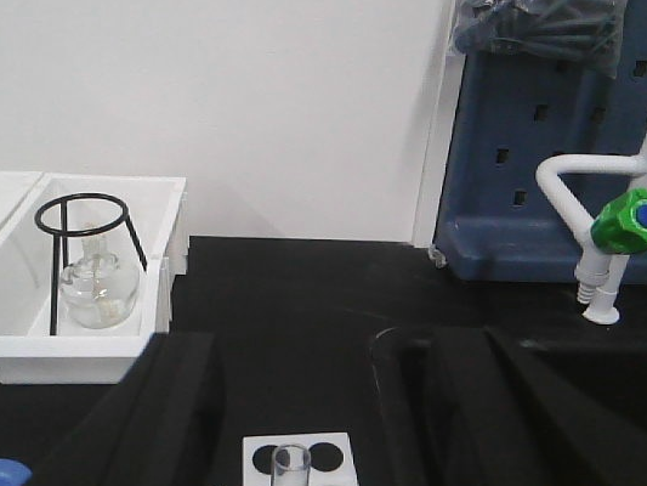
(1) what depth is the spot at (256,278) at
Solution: approx. 71.8 centimeters
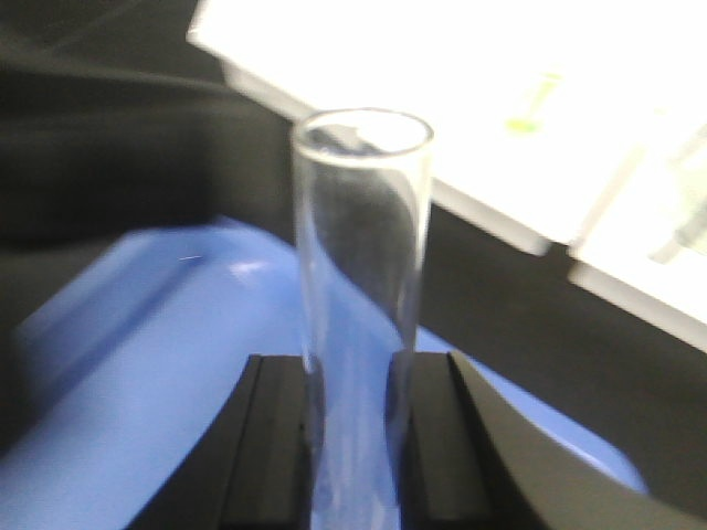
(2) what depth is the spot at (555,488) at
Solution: approx. 6.4 centimeters
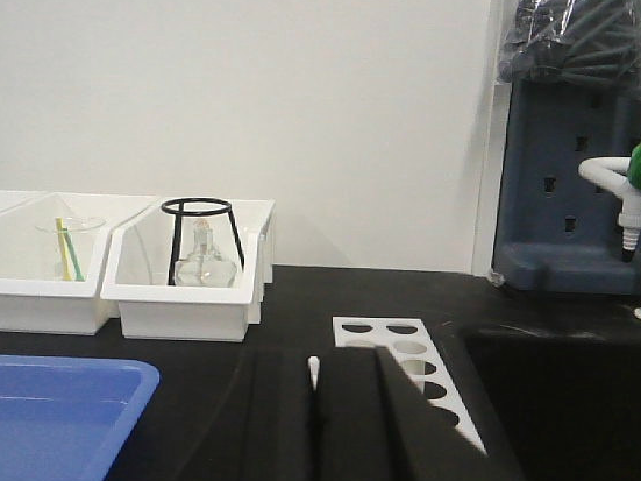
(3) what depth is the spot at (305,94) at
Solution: approx. 80.5 centimeters
